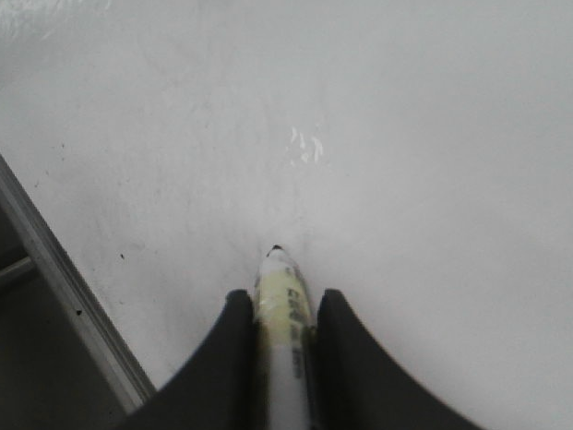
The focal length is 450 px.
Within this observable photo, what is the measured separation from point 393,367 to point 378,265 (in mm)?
86

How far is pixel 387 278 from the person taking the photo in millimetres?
162

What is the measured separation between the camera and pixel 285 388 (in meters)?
0.083

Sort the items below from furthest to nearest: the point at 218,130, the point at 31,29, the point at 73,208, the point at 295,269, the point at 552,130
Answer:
the point at 31,29 → the point at 73,208 → the point at 218,130 → the point at 295,269 → the point at 552,130

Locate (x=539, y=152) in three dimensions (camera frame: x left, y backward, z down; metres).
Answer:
(-0.077, -0.138, -0.019)

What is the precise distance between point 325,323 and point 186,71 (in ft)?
0.537

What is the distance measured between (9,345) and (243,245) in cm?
120.5

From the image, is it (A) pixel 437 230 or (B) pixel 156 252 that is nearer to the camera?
(A) pixel 437 230

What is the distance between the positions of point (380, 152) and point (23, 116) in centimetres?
23.9

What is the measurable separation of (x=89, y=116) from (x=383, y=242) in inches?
7.25

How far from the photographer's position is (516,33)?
0.143 m

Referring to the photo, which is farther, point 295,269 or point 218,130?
point 218,130

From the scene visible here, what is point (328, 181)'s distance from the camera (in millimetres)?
176

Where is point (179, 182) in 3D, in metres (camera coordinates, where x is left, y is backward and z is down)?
(0.051, -0.217, -0.016)

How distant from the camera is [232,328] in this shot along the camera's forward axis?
0.093 m

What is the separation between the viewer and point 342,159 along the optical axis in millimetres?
174

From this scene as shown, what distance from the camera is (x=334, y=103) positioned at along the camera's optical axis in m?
0.176

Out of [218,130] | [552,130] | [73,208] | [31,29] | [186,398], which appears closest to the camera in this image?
[186,398]

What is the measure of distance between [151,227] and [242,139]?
0.217ft

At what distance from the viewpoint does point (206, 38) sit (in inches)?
8.37

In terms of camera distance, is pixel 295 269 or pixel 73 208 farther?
pixel 73 208

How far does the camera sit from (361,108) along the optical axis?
0.170 m

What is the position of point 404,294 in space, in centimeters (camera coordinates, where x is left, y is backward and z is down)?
(-4.1, -15.9, 2.8)
